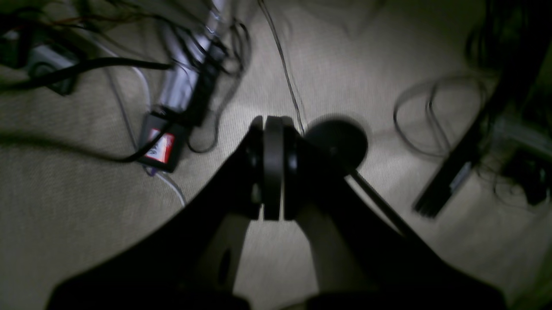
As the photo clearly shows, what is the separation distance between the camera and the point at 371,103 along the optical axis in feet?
1.477

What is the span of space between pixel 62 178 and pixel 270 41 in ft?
1.585

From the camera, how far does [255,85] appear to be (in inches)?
16.88

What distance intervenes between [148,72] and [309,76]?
279 mm

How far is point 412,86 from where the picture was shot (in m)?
0.444

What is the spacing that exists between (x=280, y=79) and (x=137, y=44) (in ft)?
0.803

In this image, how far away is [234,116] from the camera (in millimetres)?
446

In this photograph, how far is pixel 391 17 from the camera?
15.49 inches

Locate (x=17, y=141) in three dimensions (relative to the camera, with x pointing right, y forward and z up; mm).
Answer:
(-480, 429, 26)

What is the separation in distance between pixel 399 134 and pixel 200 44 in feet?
1.352

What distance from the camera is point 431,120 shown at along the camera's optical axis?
47.2cm

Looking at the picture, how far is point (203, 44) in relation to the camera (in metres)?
0.393

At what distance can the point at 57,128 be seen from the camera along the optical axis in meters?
0.428

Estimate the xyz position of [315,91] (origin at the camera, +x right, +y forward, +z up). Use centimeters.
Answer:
(7.2, 42.9, 11.6)

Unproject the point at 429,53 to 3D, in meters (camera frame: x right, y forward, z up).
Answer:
(0.276, 0.422, 0.183)

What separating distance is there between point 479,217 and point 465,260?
0.438 feet

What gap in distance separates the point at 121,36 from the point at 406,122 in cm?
53.3

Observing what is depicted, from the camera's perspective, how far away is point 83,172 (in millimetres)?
466
